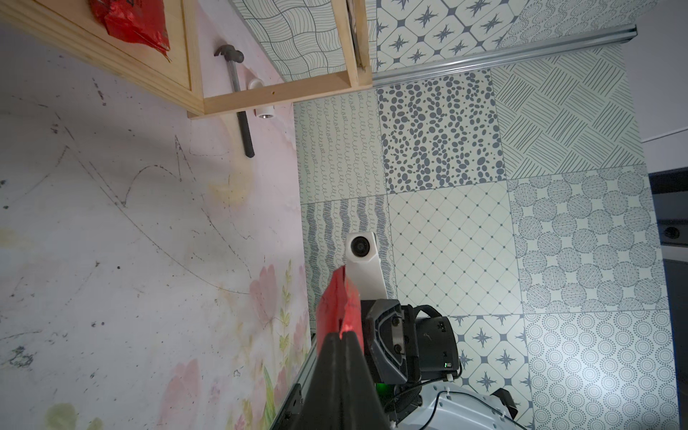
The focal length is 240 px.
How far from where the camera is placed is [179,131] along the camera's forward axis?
287 mm

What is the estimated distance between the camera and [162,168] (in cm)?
26.0

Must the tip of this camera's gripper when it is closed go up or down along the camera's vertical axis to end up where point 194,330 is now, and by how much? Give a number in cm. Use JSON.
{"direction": "down", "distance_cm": 8.2}

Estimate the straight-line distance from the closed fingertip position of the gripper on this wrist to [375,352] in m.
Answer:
0.10

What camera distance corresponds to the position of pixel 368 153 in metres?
0.77

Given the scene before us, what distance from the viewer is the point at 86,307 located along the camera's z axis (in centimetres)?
18.2

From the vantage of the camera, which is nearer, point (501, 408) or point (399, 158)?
point (501, 408)

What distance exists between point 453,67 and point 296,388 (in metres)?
0.90

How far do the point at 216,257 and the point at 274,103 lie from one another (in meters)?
0.21

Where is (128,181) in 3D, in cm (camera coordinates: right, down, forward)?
(-19.4, -2.4, 22.2)

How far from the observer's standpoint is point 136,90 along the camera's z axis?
0.783 feet

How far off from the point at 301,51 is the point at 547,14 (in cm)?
60.5

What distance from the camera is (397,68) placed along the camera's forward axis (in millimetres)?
732

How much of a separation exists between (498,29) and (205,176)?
2.487ft

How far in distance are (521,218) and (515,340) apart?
12.62 inches

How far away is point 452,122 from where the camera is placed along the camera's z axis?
72.6 cm

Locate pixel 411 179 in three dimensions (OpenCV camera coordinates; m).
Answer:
(0.221, -0.086, 0.739)

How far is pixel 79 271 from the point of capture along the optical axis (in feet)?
0.59

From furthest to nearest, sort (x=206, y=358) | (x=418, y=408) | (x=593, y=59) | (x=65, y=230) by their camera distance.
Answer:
1. (x=593, y=59)
2. (x=418, y=408)
3. (x=206, y=358)
4. (x=65, y=230)

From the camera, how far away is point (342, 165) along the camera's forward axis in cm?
78.1

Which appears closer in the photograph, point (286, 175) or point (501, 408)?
point (501, 408)

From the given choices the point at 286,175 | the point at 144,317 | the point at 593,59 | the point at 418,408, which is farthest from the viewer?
the point at 593,59

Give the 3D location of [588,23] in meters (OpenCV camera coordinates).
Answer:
(0.641, -0.448, 0.618)

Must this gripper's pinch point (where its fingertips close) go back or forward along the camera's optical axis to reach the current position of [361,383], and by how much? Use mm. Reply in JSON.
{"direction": "back", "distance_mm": 28}

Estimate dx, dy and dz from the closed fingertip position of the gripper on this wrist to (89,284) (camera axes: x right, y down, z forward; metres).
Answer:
(-0.192, 0.004, 0.090)

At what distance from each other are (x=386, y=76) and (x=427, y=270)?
56.8cm

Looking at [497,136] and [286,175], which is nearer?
[286,175]
